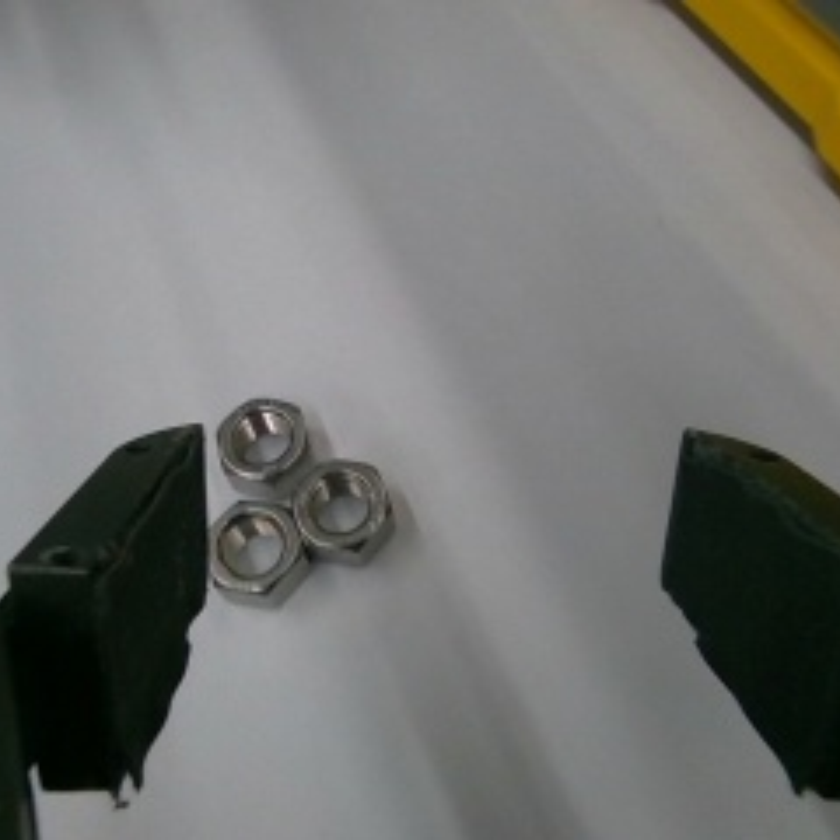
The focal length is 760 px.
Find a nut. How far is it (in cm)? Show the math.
Location: (257, 519)
Opposite edges: (260, 502), (260, 603)
Size in pixels = 603 - 502 = 101 px
Real size ≈ 2.2 cm
Distance from the camera = focal length × real size / size in pixels = 760 × 2.2 / 101 = 16.6 cm
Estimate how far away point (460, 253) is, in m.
0.216
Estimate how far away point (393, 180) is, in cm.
23.2
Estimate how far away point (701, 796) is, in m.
0.147
